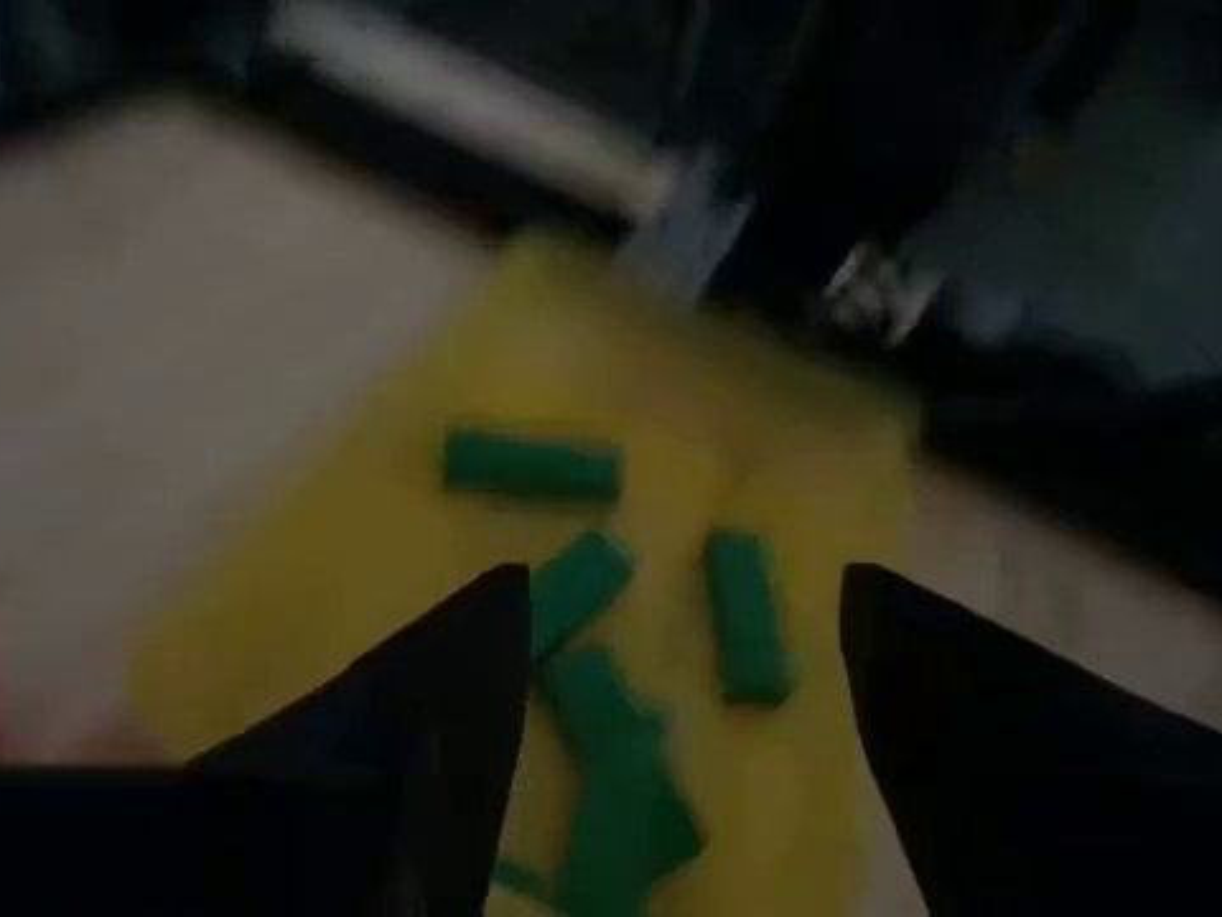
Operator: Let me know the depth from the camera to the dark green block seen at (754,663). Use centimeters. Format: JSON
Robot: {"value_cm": 30.0}
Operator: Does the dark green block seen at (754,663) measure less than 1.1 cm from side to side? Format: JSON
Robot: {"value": false}
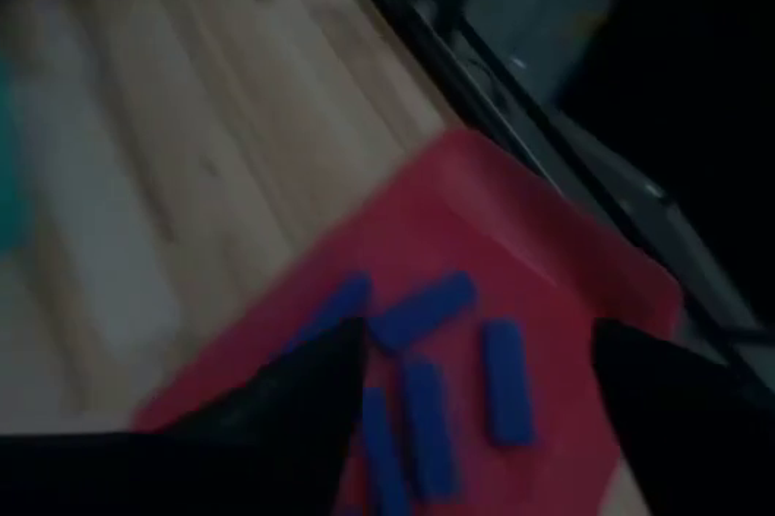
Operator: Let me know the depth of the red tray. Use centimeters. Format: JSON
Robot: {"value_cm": 35.7}
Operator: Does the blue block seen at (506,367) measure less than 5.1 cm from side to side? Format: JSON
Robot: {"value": true}
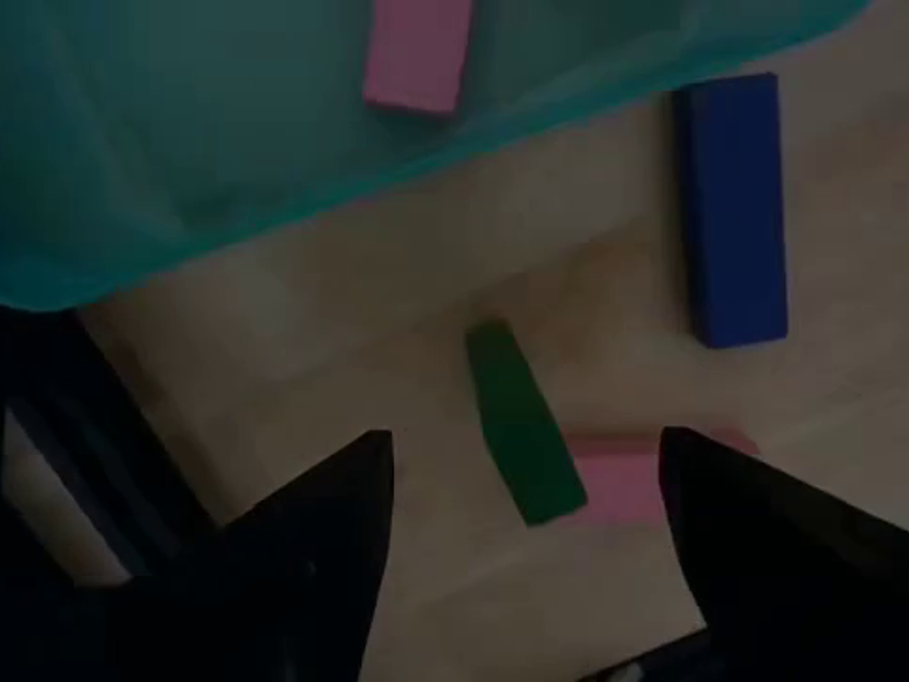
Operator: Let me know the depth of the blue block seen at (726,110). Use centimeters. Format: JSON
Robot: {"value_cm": 16.1}
